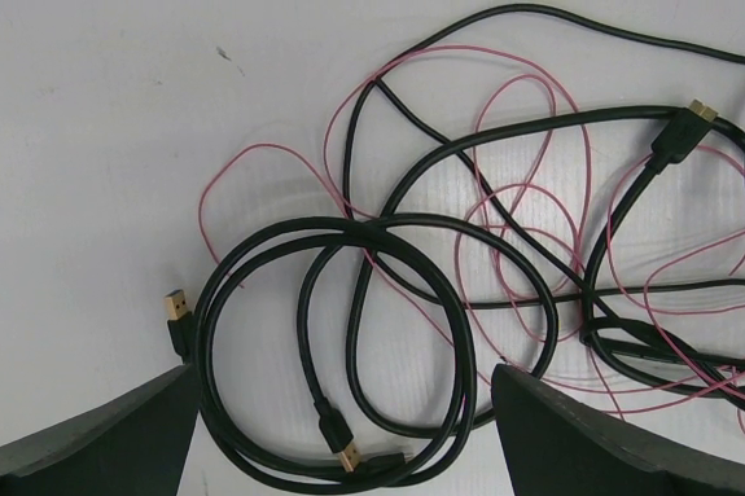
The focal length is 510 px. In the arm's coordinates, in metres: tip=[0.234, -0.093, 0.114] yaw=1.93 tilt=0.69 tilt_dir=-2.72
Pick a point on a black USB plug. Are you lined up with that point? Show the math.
Black USB plug: at (687, 128)
Going straight down, the gripper lands at: (357, 312)
Offset right in the image ≈ 0.142 m
Offset up in the image ≈ 0.083 m
Image right, in the arm's axes = (cos(yaw), sin(yaw)) = (cos(1.93), sin(1.93)) = (-0.352, 0.936)
Image up, in the arm's axes = (-sin(yaw), cos(yaw)) = (-0.936, -0.352)
Move = offset right * image right + offset up * image up = 0.142 * (-0.352, 0.936) + 0.083 * (-0.936, -0.352) = (-0.128, 0.104) m
New position = tip + move = (0.234, -0.093) + (-0.128, 0.104) = (0.106, 0.011) m
Distance to move = sqrt((-0.128)^2 + 0.104^2) = 0.165 m
Lined up (within 0.02 m)? 0.165 >= 0.02, so no
